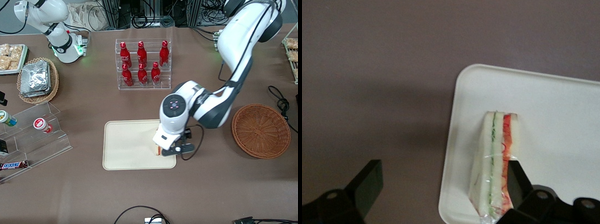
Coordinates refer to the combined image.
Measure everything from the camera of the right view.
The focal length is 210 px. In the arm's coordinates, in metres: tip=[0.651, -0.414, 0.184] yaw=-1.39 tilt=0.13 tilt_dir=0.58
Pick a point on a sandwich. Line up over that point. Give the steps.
Sandwich: pixel (496, 163)
Spot straight below the gripper: (459, 122)
Error right in the picture ~ 0.052 m
Error up in the picture ~ -0.045 m
Picture right, in the arm's axes = (cos(yaw), sin(yaw)) = (cos(-1.39), sin(-1.39)) = (0.180, -0.984)
Picture up, in the arm's axes = (-sin(yaw), cos(yaw)) = (0.984, 0.180)
Move = error right * picture right + error up * picture up = 0.052 * (0.180, -0.984) + (-0.045) * (0.984, 0.180) = (-0.035, -0.059) m
New position = tip + move = (0.651, -0.414) + (-0.035, -0.059) = (0.616, -0.473) m
Length of the move = sqrt((-0.035)**2 + (-0.059)**2) = 0.069 m
Lined up before the move (within 0.02 m)? 0.069 >= 0.02, so no
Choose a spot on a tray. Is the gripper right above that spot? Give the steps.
Tray: pixel (571, 124)
Spot straight below the gripper: (459, 122)
Error right in the picture ~ 0.175 m
Error up in the picture ~ -0.005 m
Picture right, in the arm's axes = (cos(yaw), sin(yaw)) = (cos(-1.39), sin(-1.39)) = (0.180, -0.984)
Picture up, in the arm's axes = (-sin(yaw), cos(yaw)) = (0.984, 0.180)
Move = error right * picture right + error up * picture up = 0.175 * (0.180, -0.984) + (-0.005) * (0.984, 0.180) = (0.027, -0.173) m
New position = tip + move = (0.651, -0.414) + (0.027, -0.173) = (0.678, -0.587) m
Length of the move = sqrt(0.027**2 + (-0.173)**2) = 0.175 m
Lined up (within 0.02 m)? 0.175 >= 0.02, so no
